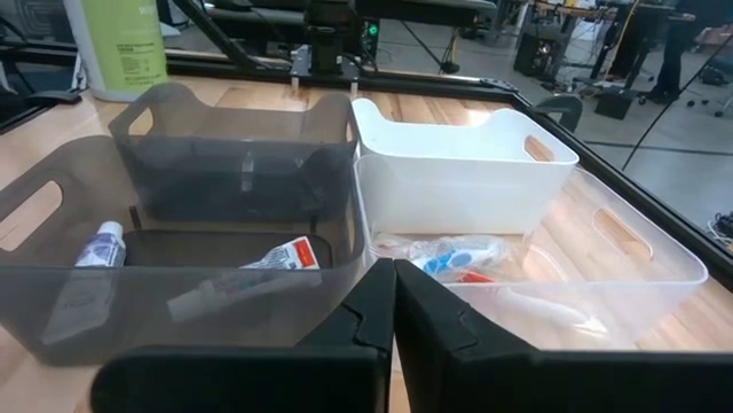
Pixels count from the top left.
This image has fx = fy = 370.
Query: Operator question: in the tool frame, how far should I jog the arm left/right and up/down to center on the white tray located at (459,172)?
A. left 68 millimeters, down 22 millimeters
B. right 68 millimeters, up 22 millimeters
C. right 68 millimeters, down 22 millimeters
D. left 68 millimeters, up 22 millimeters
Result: C. right 68 millimeters, down 22 millimeters
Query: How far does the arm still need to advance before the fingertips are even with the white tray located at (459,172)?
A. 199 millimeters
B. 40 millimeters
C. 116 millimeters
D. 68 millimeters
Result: A. 199 millimeters
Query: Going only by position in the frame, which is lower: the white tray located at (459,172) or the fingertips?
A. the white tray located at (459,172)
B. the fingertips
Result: B. the fingertips
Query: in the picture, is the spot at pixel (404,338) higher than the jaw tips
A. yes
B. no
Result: B. no
